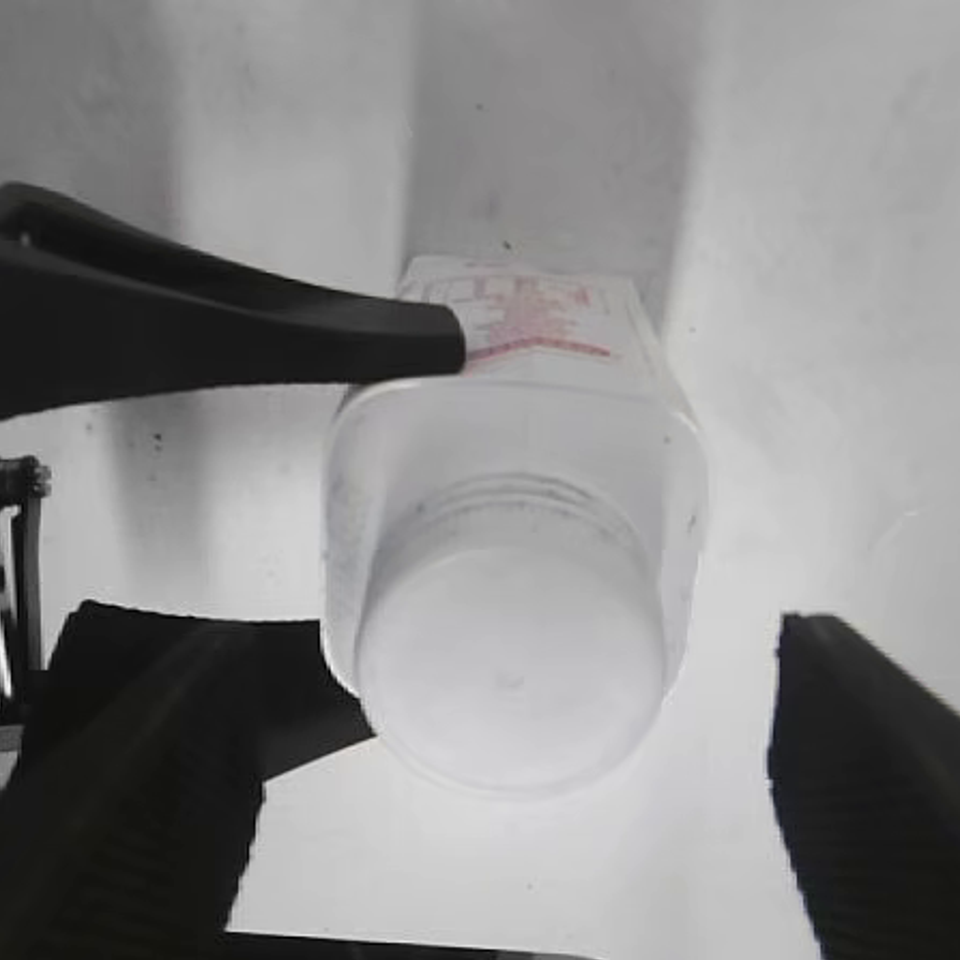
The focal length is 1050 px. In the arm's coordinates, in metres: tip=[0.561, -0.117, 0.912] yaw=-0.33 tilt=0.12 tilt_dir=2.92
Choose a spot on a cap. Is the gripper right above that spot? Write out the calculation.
Cap: at (505, 653)
Going straight down, the gripper lands at: (524, 661)
Offset right in the image ≈ -0.002 m
Offset up in the image ≈ 0.000 m
Image right, in the arm's axes = (cos(yaw), sin(yaw)) = (cos(-0.33), sin(-0.33)) = (0.946, -0.324)
Image up, in the arm's axes = (-sin(yaw), cos(yaw)) = (0.324, 0.946)
Move = offset right * image right + offset up * image up = -0.002 * (0.946, -0.324) + 0.000 * (0.324, 0.946) = (-0.002, 0.001) m
Target = tip + move = (0.561, -0.117) + (-0.002, 0.001) = (0.559, -0.116) m
Length of the move = sqrt((-0.002)^2 + 0.001^2) = 0.002 m
Lined up (within 0.02 m)? 0.002 < 0.02, so yes
